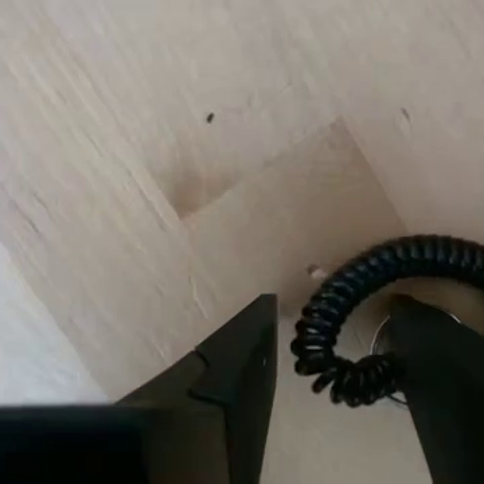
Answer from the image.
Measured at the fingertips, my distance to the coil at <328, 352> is 0.4 inches.
